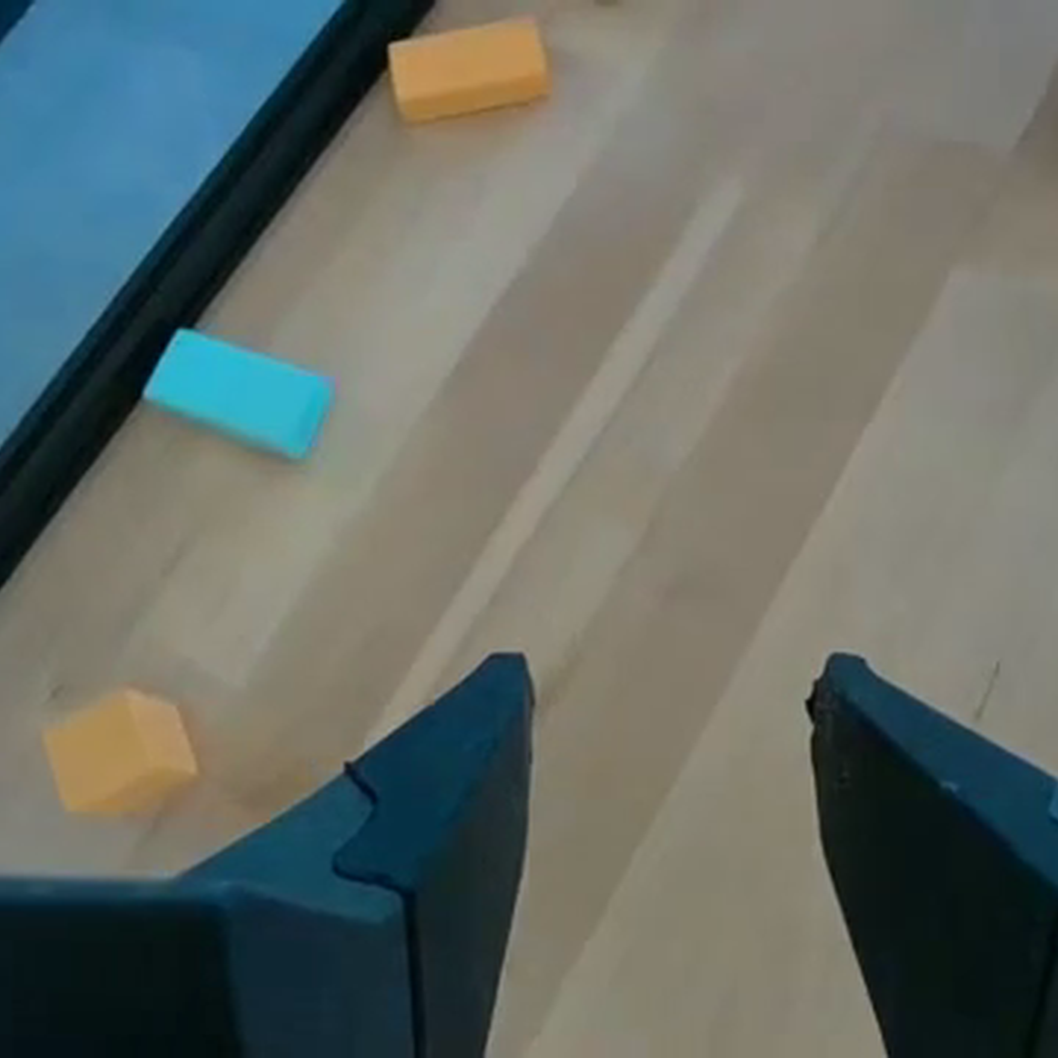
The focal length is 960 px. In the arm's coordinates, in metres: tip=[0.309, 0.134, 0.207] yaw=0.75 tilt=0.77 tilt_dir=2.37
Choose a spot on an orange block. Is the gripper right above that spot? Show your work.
Orange block: pixel (468, 66)
Spot straight below the gripper: (652, 871)
Offset right in the picture ~ -0.064 m
Offset up in the picture ~ 0.300 m
Picture right, in the arm's axes = (cos(yaw), sin(yaw)) = (cos(0.75), sin(0.75)) = (0.732, 0.682)
Picture up, in the arm's axes = (-sin(yaw), cos(yaw)) = (-0.682, 0.732)
Move = offset right * picture right + offset up * picture up = -0.064 * (0.732, 0.682) + 0.300 * (-0.682, 0.732) = (-0.251, 0.176) m
Target = tip + move = (0.309, 0.134) + (-0.251, 0.176) = (0.058, 0.310) m
Distance to move = sqrt((-0.251)**2 + 0.176**2) = 0.307 m
Lined up (within 0.02 m)? 0.307 >= 0.02, so no
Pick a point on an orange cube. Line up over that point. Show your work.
Orange cube: pixel (119, 750)
Spot straight below the gripper: (652, 871)
Offset right in the picture ~ -0.162 m
Offset up in the picture ~ 0.032 m
Picture right, in the arm's axes = (cos(yaw), sin(yaw)) = (cos(0.75), sin(0.75)) = (0.732, 0.682)
Picture up, in the arm's axes = (-sin(yaw), cos(yaw)) = (-0.682, 0.732)
Move = offset right * picture right + offset up * picture up = -0.162 * (0.732, 0.682) + 0.032 * (-0.682, 0.732) = (-0.140, -0.087) m
Target = tip + move = (0.309, 0.134) + (-0.140, -0.087) = (0.169, 0.047) m
Distance to move = sqrt((-0.140)**2 + (-0.087)**2) = 0.165 m
Lined up to begin with (within 0.02 m)? 0.165 >= 0.02, so no
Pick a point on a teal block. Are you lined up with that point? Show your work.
Teal block: pixel (239, 392)
Spot straight below the gripper: (652, 871)
Offset right in the picture ~ -0.144 m
Offset up in the picture ~ 0.161 m
Picture right, in the arm's axes = (cos(yaw), sin(yaw)) = (cos(0.75), sin(0.75)) = (0.732, 0.682)
Picture up, in the arm's axes = (-sin(yaw), cos(yaw)) = (-0.682, 0.732)
Move = offset right * picture right + offset up * picture up = -0.144 * (0.732, 0.682) + 0.161 * (-0.682, 0.732) = (-0.215, 0.020) m
Target = tip + move = (0.309, 0.134) + (-0.215, 0.020) = (0.094, 0.154) m
Distance to move = sqrt((-0.215)**2 + 0.020**2) = 0.216 m
Lined up (within 0.02 m)? 0.216 >= 0.02, so no
